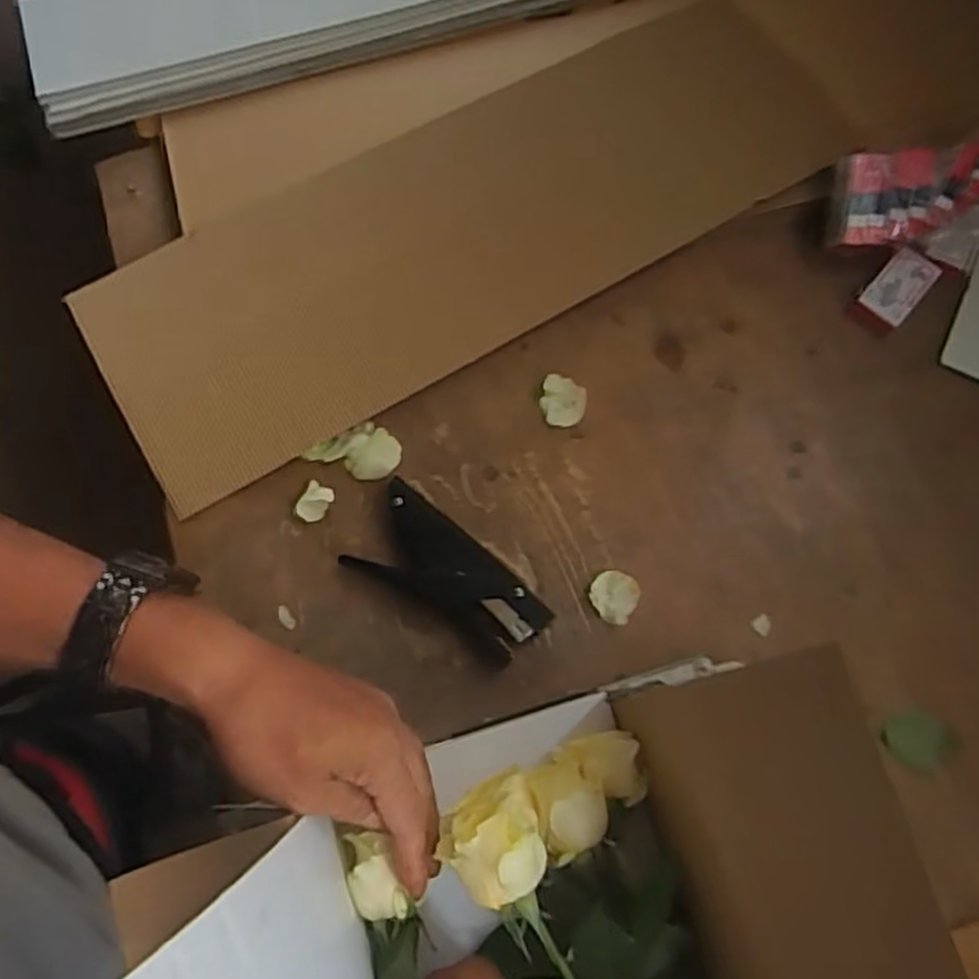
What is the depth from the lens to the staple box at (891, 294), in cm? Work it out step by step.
Edges: (924, 255), (867, 325)
Physical size across the line of sight ≈ 7.4 cm
Size in pixels = √((924 - 867)² + (325 - 255)²) = 90 px
Focal length ≈ 750 px
Depth = focal length · physical size / size in pixels = 750 · 7.4 / 90 = 61.7 cm
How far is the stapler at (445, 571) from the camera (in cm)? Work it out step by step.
Edges: (384, 506), (553, 619)
Physical size across the line of sight ≈ 14.8 cm
Size in pixels = √((553 - 384)² + (619 - 506)²) = 203 px
Depth = focal length · physical size / size in pixels = 750 · 14.8 / 203 = 54.7 cm
